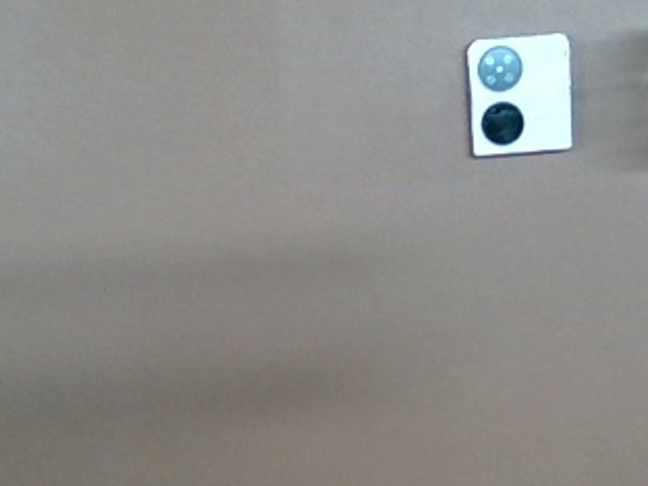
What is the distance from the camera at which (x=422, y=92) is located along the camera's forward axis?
61.9cm

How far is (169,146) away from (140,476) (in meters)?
0.285

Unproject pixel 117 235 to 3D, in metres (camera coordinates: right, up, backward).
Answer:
(-0.166, 0.005, -0.663)

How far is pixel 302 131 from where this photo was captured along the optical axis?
24.99 inches

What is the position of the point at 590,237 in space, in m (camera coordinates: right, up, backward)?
(0.209, 0.004, -0.620)

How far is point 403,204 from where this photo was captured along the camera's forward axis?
2.079 ft

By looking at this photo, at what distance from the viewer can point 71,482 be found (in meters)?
0.702

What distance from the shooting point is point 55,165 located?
25.98 inches

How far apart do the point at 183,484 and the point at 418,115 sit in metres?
0.370

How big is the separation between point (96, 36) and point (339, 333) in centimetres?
29.9

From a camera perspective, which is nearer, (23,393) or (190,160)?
(190,160)

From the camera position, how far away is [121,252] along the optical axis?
66.5 centimetres

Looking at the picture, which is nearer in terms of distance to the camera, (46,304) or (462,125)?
(462,125)

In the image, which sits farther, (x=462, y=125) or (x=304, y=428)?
(x=304, y=428)

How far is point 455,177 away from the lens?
0.626 meters

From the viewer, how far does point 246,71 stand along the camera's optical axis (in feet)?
2.076

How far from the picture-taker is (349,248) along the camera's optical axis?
2.111 ft

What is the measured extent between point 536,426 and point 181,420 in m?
0.298

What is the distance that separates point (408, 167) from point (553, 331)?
0.576 ft

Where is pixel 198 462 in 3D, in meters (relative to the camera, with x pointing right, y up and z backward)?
(-0.107, -0.189, -0.686)

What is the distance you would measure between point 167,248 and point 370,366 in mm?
191
